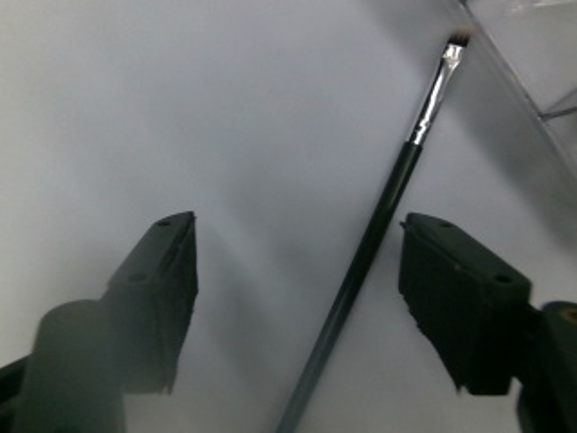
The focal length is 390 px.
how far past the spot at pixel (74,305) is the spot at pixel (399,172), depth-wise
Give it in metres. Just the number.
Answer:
0.057
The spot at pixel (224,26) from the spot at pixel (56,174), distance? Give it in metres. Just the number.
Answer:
0.075
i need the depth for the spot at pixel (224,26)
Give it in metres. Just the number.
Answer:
0.120
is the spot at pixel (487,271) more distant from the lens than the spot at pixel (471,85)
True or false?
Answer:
False.
